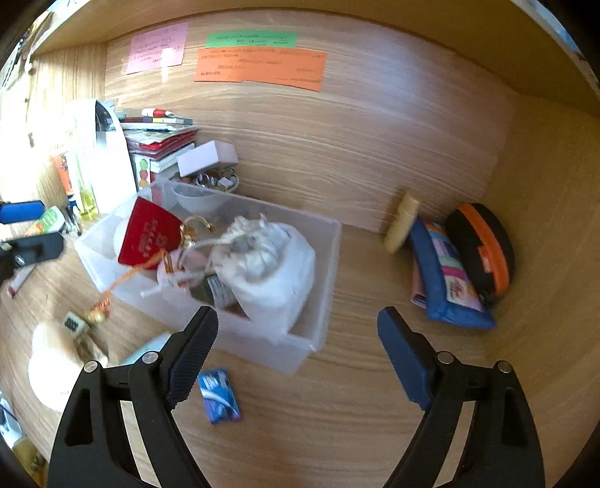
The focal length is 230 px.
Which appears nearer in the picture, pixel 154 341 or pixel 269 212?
pixel 154 341

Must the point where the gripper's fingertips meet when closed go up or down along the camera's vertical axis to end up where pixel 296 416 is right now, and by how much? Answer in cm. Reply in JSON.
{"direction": "down", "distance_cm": 10.6}

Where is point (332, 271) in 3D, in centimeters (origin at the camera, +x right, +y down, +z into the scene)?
(3.1, 1.9, 19.8)

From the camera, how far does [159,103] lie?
0.305 meters

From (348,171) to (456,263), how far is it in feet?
0.692

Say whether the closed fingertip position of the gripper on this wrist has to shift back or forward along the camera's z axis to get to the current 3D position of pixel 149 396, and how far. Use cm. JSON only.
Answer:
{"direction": "back", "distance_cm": 8.2}

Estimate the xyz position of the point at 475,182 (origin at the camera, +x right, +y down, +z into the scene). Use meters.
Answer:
(0.303, -0.112, 0.292)

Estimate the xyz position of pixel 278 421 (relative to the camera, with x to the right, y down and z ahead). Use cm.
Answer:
(-1.5, 14.4, 15.4)

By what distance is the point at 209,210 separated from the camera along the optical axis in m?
0.292

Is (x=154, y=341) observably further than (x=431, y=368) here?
Yes

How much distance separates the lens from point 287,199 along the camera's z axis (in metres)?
0.389

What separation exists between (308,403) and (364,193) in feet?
1.020

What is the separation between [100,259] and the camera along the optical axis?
15.5 centimetres

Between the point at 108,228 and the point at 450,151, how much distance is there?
1.570ft

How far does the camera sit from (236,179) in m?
0.343

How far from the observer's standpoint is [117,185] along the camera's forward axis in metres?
0.272

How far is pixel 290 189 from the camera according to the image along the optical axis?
1.238 ft

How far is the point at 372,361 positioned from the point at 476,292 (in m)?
0.166

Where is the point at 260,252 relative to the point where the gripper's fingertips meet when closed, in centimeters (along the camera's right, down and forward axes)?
(-2.9, -3.4, 4.9)

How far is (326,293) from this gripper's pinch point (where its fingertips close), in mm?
53

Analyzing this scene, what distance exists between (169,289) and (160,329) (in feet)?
0.276

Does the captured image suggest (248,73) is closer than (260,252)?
No

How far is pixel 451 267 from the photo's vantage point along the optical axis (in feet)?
0.802

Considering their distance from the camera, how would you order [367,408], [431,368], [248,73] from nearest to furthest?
[431,368]
[367,408]
[248,73]

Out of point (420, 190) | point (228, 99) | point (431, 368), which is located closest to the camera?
point (431, 368)

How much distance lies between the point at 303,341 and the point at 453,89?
38.1 cm

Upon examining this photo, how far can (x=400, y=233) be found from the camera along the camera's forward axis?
0.328 m
